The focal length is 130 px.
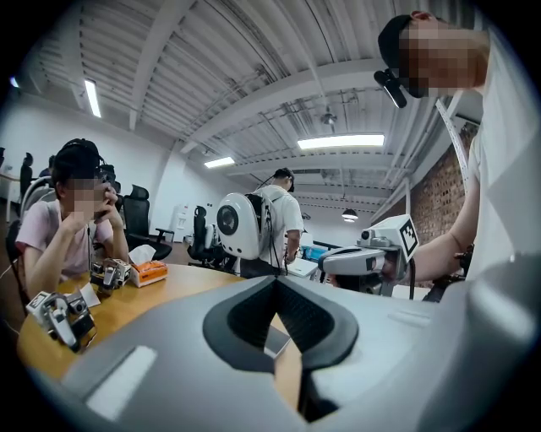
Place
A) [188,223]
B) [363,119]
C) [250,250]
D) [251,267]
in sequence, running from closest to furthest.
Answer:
[250,250], [251,267], [363,119], [188,223]

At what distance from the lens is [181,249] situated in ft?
8.736

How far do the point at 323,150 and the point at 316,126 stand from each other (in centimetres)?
72.2

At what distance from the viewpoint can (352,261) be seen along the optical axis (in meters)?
0.152

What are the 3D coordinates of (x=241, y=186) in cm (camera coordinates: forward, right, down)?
(495.2, -121.4, -110.8)

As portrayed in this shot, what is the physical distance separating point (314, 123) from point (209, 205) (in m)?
3.792

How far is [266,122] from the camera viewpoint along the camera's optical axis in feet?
7.327

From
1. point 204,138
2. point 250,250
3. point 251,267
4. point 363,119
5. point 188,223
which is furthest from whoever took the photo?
point 188,223

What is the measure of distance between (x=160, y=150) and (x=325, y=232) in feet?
19.457

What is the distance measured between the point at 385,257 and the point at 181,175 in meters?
4.275

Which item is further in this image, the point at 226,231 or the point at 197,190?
the point at 197,190

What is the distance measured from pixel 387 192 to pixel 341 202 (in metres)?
1.667

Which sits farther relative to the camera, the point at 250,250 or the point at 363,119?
the point at 363,119

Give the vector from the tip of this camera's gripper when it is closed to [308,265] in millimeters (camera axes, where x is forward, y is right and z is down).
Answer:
(1322, 426, 556)

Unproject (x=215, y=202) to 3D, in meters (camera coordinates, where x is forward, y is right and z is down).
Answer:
(4.226, -1.943, -0.406)

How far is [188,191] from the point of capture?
3399 mm

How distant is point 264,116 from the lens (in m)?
2.065

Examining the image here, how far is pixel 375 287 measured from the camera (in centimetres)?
14.7

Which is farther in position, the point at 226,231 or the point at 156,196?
the point at 156,196

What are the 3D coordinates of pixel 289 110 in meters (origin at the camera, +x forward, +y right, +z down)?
(1.841, 0.309, -1.821)

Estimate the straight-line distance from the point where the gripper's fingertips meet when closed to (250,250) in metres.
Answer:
0.638

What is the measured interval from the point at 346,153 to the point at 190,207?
4326 mm

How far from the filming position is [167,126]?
2.346 metres

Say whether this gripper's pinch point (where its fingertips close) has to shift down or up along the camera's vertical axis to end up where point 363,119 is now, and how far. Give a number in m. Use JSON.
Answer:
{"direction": "up", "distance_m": 1.648}

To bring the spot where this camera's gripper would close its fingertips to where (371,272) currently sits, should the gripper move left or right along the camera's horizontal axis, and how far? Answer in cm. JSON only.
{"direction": "right", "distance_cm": 13.3}

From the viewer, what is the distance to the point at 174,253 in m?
2.282

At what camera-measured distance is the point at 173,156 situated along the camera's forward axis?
9.437ft
